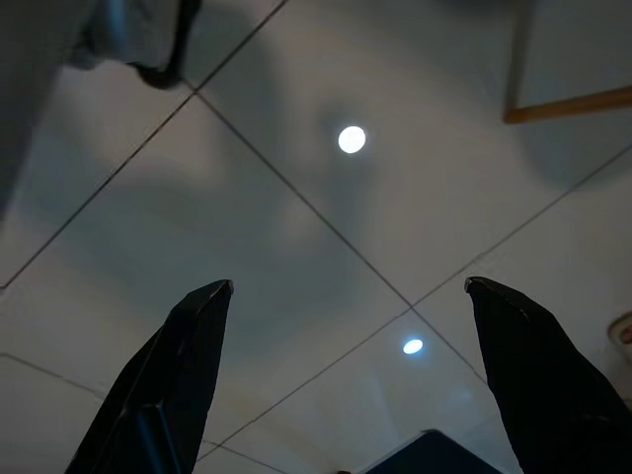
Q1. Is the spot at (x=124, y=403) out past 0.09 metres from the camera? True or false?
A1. false

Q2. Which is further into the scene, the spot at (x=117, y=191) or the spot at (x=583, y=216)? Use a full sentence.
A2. From the camera's viewpoint, the farther of the spot at (x=117, y=191) and the spot at (x=583, y=216) is the spot at (x=583, y=216).

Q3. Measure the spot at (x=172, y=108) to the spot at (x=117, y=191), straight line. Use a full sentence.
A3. The distance from the spot at (x=172, y=108) to the spot at (x=117, y=191) is 0.155 metres.

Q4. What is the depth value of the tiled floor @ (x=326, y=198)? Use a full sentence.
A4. The photo places the tiled floor @ (x=326, y=198) at a depth of 0.682 metres.

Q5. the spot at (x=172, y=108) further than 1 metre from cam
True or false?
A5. false

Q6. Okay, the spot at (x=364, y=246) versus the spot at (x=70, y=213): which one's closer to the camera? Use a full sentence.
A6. Between the spot at (x=364, y=246) and the spot at (x=70, y=213), the lens is nearest to the spot at (x=70, y=213).

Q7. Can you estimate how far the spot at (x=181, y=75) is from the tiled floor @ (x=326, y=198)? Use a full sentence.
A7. The 3D distance between the tiled floor @ (x=326, y=198) and the spot at (x=181, y=75) comes to 0.291 metres.

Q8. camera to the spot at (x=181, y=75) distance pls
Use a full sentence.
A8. The photo places the spot at (x=181, y=75) at a depth of 0.554 metres.

